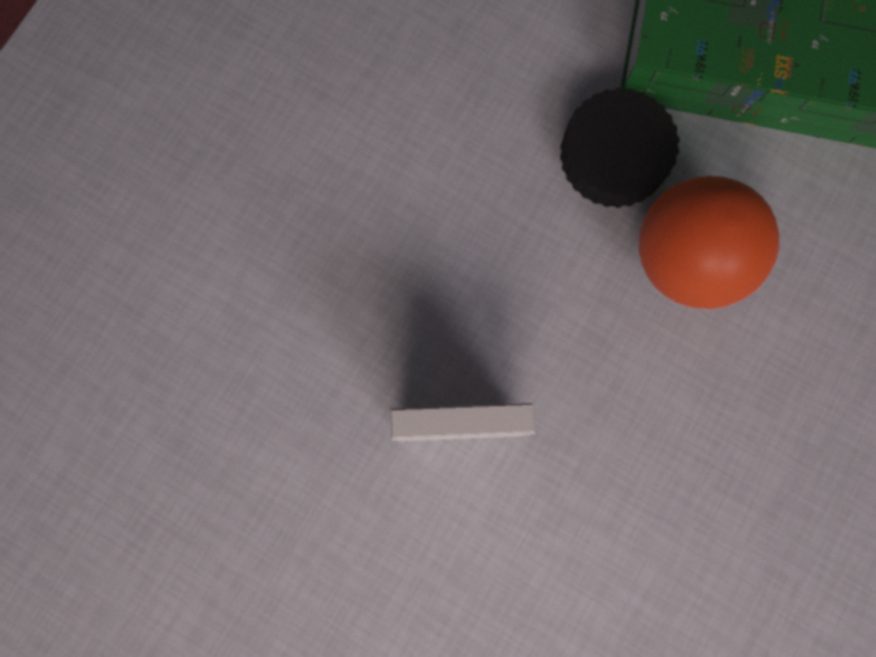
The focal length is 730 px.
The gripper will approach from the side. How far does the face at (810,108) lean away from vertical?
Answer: 0°
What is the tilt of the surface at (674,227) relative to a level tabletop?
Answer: 47°
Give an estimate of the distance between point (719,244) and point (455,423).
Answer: 126 millimeters
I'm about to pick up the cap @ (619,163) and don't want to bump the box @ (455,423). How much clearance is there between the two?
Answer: 106 millimeters
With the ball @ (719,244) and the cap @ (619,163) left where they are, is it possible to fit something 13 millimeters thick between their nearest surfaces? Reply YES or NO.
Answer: NO
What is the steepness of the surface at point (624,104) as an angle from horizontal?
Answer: 0°
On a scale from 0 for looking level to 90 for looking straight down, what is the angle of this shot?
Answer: 81°
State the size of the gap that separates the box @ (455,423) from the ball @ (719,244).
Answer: 79 millimeters
